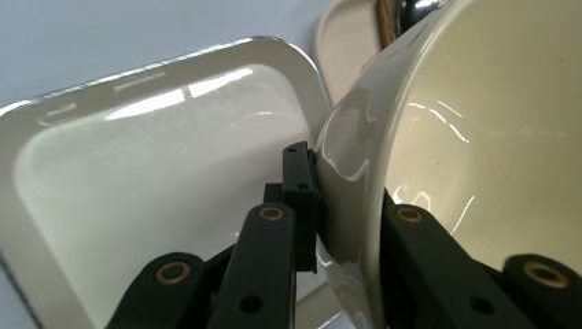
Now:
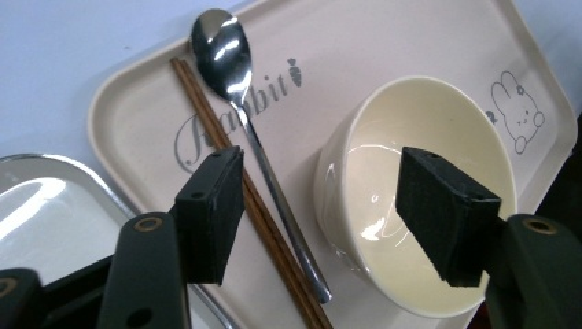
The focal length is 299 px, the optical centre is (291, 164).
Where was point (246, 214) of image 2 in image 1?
hidden
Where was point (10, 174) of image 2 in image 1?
[241, 54]
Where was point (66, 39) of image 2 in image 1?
out of view
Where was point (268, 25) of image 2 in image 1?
out of view
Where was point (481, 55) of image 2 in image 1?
out of view
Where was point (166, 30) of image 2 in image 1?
out of view
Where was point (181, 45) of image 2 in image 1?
out of view
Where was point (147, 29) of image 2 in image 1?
out of view
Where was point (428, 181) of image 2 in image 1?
on the gripper
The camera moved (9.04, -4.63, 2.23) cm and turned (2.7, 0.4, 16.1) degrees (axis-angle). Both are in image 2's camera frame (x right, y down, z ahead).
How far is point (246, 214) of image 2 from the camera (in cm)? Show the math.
Same point in image 1: hidden, so can't triangulate
Depth by eye ≈ 17.5 cm
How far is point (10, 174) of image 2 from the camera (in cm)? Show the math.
Same point in image 1: (241, 54)
Lens distortion: small
Corrected for the turn = (241, 54) rotated by (-2.7, -0.4, -16.1) degrees = (213, 88)
Disparity in x = 213 - 10 = 203 px
Pixels from centre = 213 - 291 = -78 px
Depth = (focal length * move right - pixels from centre * move ahead) / disparity = (299 * 9.04 - (-78) * 2.23) / 203 = (2702.96 - (-173.94)) / 203 = 2876.9 / 203 = 14.2 cm
